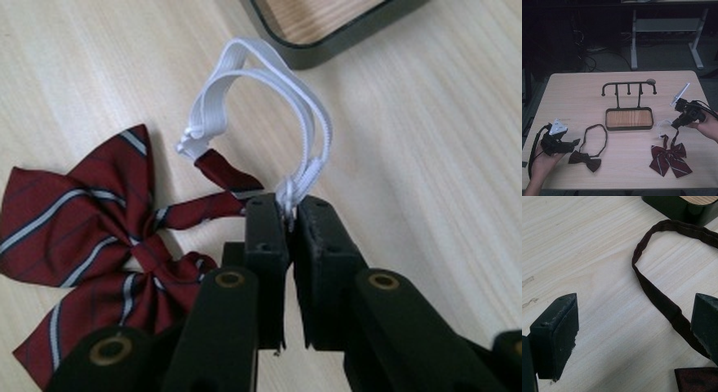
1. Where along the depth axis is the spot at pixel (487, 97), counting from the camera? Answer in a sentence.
It's roughly 18.1cm from the lens.
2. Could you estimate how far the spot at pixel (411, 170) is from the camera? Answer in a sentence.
I'd say 18.3cm.
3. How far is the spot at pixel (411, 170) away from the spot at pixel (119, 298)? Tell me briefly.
Looks like 16.3cm.
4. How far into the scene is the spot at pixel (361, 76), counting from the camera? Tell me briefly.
18.5cm, roughly.
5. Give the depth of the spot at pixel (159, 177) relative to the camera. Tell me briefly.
Roughly 19.2cm from the viewpoint.
